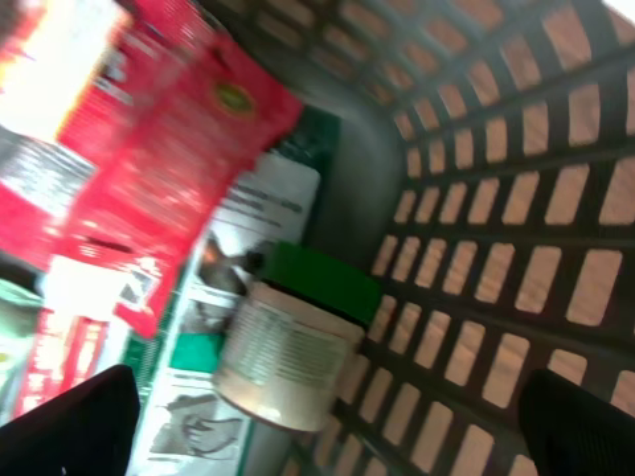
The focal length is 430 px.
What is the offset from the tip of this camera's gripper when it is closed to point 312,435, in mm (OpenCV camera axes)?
(-4, 79, 149)

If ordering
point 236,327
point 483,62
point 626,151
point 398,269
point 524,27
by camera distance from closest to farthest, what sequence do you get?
point 626,151, point 524,27, point 483,62, point 236,327, point 398,269

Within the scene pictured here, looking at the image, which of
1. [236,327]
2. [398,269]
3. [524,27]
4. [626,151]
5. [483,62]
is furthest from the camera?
[398,269]

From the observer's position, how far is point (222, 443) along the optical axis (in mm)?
251

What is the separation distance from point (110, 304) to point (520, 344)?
7.23 inches

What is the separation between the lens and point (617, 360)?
0.123 meters

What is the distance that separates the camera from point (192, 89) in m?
0.228

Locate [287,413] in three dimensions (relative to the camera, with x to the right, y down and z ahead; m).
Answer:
(-0.014, 0.083, 0.202)

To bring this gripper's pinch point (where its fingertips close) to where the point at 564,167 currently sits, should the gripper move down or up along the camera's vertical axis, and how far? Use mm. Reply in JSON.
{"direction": "up", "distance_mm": 62}

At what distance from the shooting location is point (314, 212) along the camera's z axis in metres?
0.275

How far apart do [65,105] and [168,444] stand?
0.184 metres

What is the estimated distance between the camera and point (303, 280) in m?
0.215

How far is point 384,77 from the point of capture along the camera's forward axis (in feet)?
0.810

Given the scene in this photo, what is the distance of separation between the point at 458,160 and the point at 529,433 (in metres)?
0.168

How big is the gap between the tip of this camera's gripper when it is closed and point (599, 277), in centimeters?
10.4

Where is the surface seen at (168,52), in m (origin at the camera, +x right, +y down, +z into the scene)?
(-0.078, -0.098, 0.226)

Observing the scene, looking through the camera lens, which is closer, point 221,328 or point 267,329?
point 267,329

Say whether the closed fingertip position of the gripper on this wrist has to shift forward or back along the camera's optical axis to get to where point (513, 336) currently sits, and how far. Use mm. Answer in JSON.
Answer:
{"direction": "forward", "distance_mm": 64}

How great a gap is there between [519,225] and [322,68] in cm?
15.3

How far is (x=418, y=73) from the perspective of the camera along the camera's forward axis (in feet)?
0.753

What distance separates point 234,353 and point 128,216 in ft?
0.281

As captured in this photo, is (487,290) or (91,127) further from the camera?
(91,127)

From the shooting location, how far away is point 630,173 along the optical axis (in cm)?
14.4

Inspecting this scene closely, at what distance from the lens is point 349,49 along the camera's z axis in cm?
23.8

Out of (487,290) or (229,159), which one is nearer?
(487,290)

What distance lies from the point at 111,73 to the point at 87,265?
0.095 m

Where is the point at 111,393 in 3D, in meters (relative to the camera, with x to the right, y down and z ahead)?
(-0.042, 0.031, 0.087)
